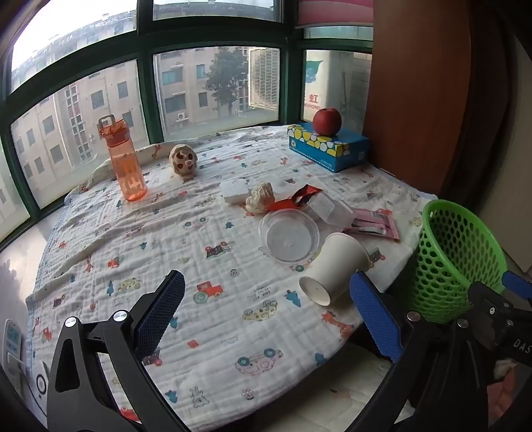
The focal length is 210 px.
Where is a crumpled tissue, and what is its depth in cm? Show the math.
Position in the image: (261, 197)
Edges: (248, 213), (271, 187)
Span in the image = √((271 - 248)² + (213 - 187)²) = 35 px
Real span ≈ 6.9 cm
Distance = focal length · real span / span in the image = 210 · 6.9 / 35 = 41.4 cm
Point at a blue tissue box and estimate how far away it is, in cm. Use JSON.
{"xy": [328, 146], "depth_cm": 51.2}
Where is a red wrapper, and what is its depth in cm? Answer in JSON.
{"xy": [301, 198], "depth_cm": 36.0}
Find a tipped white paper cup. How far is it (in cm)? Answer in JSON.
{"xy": [332, 266], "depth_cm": 23.9}
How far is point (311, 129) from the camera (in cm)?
59.9
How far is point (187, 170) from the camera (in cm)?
53.5
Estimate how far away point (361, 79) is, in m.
1.014
